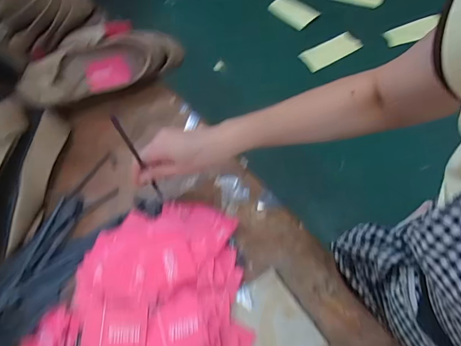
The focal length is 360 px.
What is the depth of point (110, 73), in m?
0.636
